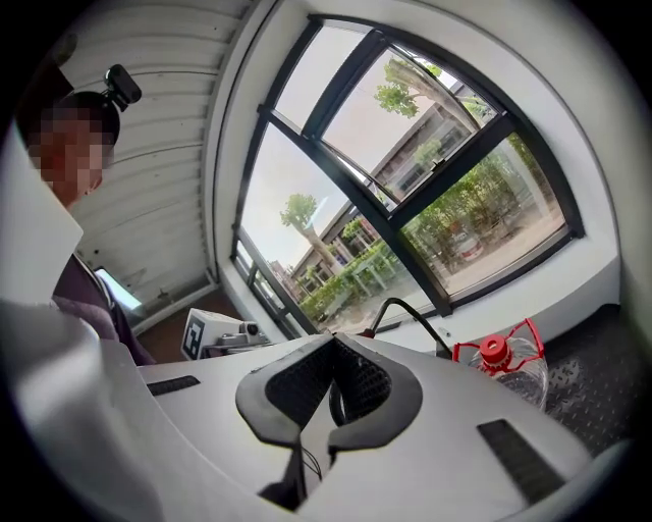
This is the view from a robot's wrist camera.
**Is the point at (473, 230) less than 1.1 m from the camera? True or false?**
true

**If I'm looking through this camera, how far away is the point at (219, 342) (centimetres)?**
about 16 cm

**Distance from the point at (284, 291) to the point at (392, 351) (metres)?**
about 2.08 m

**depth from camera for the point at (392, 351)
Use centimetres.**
about 8 cm

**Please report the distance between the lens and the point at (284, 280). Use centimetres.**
about 203 cm

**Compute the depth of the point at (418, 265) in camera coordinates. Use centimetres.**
about 80 cm

